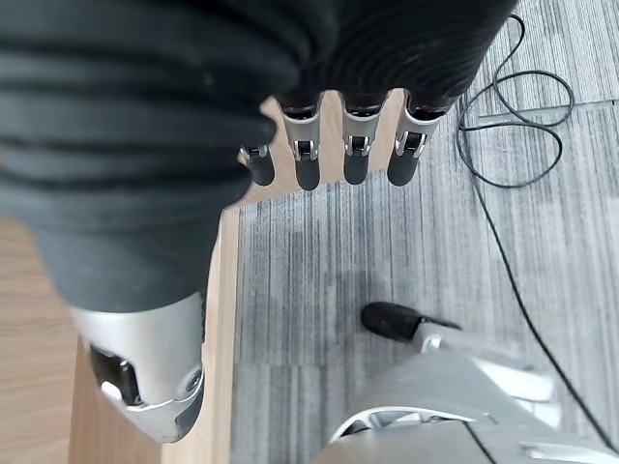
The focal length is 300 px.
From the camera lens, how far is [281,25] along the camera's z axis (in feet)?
0.17

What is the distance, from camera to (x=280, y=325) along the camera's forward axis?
0.64 m

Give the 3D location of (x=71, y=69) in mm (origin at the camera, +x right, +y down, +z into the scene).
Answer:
(-28, -22, 38)

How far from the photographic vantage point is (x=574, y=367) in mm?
489

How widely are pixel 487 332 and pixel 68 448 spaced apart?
841 mm

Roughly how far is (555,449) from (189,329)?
15.6 cm

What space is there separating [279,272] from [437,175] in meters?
0.37

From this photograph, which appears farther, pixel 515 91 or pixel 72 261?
pixel 515 91

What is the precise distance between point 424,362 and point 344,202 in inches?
16.90

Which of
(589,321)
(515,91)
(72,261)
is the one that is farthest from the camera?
(515,91)

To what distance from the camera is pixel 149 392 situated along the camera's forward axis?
0.07 m

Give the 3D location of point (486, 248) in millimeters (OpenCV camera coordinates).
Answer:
(345, 4, 550)

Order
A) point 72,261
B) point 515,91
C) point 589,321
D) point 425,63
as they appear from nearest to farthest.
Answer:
point 72,261, point 425,63, point 589,321, point 515,91

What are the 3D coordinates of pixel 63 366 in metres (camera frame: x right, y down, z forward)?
(-0.467, 0.244, 0.627)

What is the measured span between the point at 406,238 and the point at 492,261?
0.15 metres

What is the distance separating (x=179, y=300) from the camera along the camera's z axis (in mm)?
66

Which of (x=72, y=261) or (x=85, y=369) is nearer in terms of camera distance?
(x=72, y=261)

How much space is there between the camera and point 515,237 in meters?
0.54

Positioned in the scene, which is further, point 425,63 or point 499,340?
point 499,340

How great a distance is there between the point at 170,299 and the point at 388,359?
1.888ft

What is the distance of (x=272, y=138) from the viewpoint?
0.237ft

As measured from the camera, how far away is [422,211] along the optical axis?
0.59m

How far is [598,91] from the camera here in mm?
535
